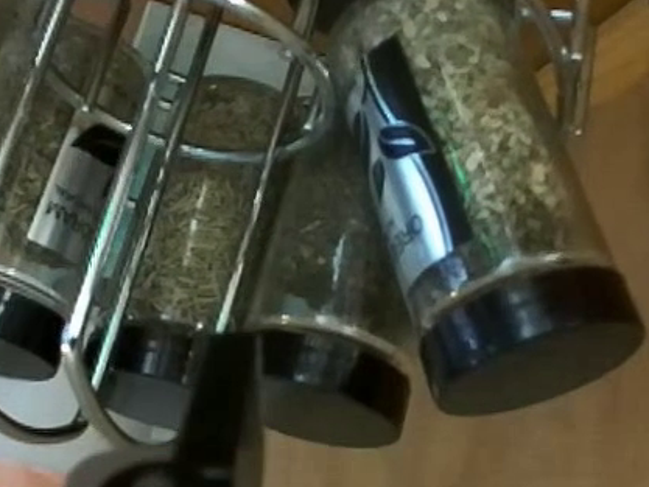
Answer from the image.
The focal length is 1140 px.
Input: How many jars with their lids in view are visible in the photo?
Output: Four jars
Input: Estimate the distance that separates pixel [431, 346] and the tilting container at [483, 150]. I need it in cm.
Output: My estimate is 4.0 centimetres.
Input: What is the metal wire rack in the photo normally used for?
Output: It is normally used for holding and organising jars of herbs or spices.
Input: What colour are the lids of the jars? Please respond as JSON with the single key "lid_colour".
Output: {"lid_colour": "black"}
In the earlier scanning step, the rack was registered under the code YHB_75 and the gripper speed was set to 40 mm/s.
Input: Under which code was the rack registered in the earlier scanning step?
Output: The rack was registered under the code YHB_75.
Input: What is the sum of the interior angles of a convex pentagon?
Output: The interior angles of a convex pentagon sum to 540 degrees.
